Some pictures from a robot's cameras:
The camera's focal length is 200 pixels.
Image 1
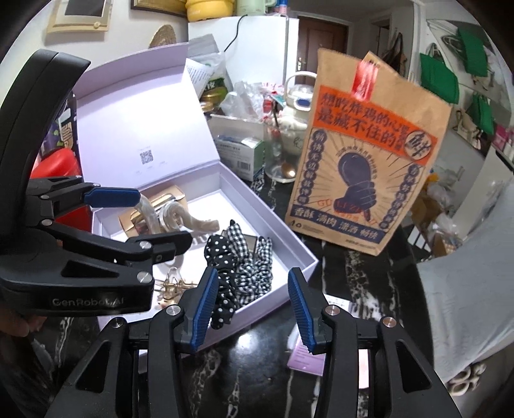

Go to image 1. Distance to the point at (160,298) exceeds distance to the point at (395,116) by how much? 0.066 m.
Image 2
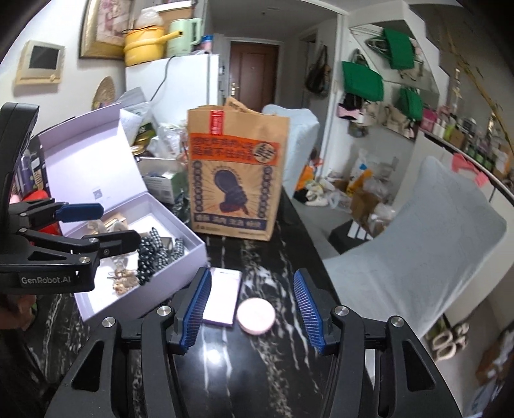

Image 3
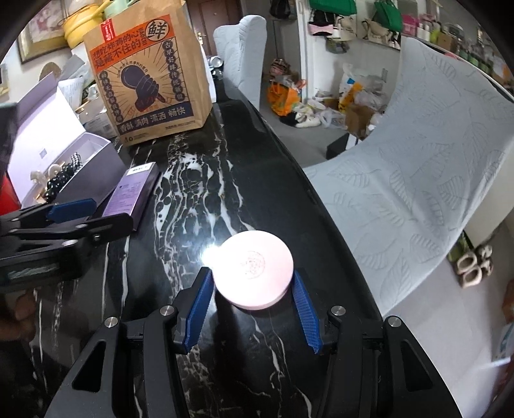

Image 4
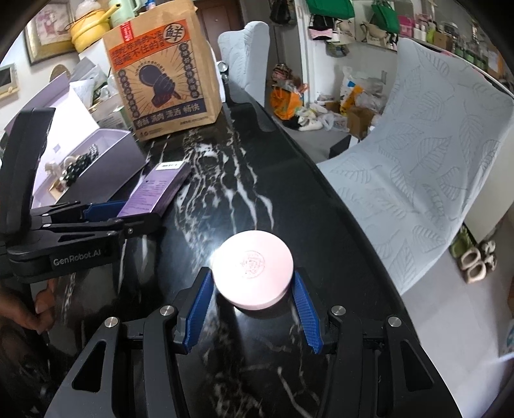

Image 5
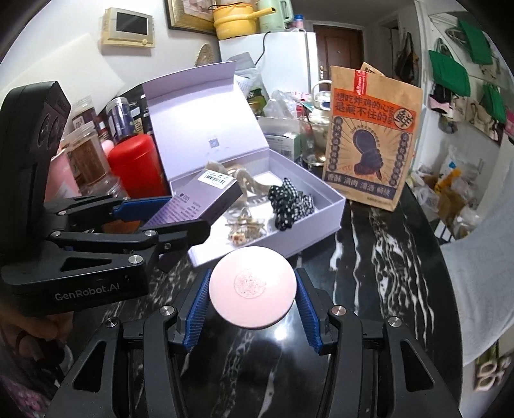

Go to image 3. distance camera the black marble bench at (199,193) 0.191 m.
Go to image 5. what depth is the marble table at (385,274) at 0.223 m.
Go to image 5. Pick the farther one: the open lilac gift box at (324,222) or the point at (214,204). The open lilac gift box at (324,222).
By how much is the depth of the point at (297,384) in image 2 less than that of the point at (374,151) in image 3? 0.338 m.
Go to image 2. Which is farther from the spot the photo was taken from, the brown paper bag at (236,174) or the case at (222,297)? The brown paper bag.
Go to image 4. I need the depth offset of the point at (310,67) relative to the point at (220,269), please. 1.302 m.
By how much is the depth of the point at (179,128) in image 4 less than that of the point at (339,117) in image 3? 1.233 m.
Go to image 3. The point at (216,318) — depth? 0.120 m.
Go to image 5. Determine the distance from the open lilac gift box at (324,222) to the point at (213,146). 0.264 m.
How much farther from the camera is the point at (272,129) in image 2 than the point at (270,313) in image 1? 0.057 m.
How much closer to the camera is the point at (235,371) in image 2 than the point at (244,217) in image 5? 0.139 m.
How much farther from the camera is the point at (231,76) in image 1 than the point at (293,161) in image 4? 0.533 m.
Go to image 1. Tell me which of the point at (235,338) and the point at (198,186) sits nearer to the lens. The point at (235,338).
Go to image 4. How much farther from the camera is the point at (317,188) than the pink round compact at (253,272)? 0.066 m.
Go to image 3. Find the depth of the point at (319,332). 0.067 m.
